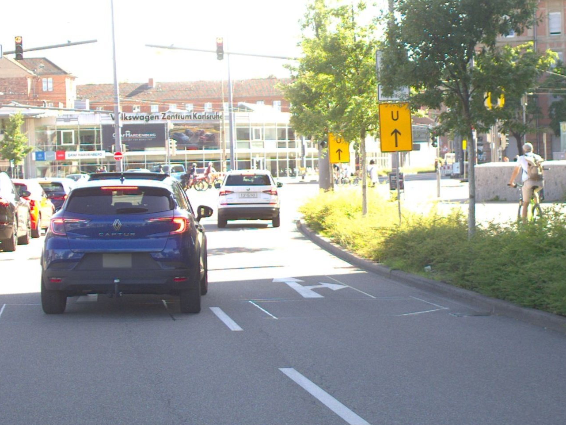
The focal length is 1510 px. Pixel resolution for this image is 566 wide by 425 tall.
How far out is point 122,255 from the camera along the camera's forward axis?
641 inches

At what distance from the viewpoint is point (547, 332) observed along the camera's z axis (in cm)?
1476

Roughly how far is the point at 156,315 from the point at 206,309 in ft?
2.03

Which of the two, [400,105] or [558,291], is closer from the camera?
[558,291]

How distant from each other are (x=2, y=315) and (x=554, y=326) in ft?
20.0

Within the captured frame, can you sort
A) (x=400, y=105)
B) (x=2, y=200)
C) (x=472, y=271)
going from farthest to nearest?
1. (x=2, y=200)
2. (x=400, y=105)
3. (x=472, y=271)

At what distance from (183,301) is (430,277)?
5.65 metres

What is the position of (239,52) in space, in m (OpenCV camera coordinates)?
(-1.50, -5.47, 52.22)

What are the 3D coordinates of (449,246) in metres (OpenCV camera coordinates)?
(2.45, 0.51, 22.31)

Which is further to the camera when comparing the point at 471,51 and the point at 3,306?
the point at 471,51

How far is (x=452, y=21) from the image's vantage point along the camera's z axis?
797 inches

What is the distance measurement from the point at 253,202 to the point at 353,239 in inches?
462

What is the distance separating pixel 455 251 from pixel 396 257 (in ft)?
10.1

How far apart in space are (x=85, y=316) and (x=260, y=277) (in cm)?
669

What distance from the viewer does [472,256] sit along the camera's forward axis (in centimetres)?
1994

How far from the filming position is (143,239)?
16323mm

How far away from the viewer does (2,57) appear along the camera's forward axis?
5125 centimetres

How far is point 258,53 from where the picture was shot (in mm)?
52624

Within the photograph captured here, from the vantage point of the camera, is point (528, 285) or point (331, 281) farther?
point (331, 281)

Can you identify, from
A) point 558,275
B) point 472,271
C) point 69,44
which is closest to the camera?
point 558,275

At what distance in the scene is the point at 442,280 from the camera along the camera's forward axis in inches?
806

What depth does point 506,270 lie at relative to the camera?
17.4m

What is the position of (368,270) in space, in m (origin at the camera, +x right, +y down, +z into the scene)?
(1.37, 0.93, 24.34)
